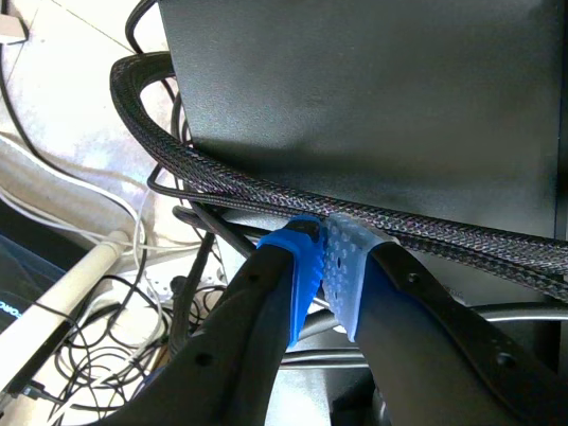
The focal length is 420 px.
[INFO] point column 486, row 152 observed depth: 17.7cm
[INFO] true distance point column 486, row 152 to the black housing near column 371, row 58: 6.4cm
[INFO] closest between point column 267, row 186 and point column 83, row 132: point column 267, row 186
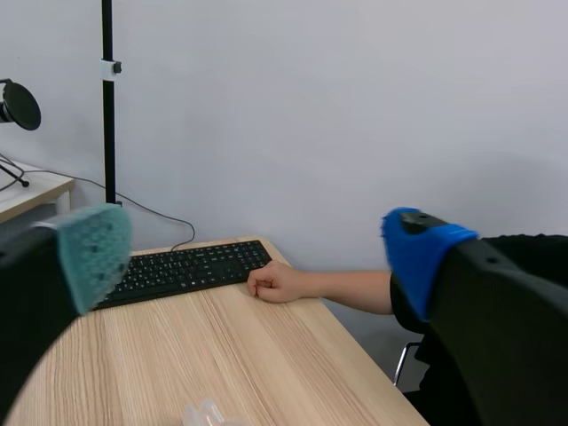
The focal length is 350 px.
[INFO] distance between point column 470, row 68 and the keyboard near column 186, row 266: 68.6cm
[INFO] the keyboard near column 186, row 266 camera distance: 69.9cm
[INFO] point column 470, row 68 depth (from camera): 67.5cm
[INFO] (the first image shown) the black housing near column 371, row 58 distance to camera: 16.5cm
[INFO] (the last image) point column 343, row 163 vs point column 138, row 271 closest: point column 138, row 271
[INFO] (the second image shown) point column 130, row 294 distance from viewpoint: 60.5cm
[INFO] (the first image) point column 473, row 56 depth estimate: 16.3cm
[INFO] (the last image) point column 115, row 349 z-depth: 52.1cm
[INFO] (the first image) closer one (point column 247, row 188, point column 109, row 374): point column 247, row 188
